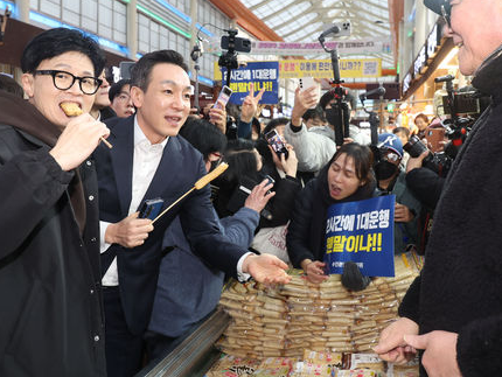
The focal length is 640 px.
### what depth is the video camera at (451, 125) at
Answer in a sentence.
The depth of the video camera at (451, 125) is 2.61 m.

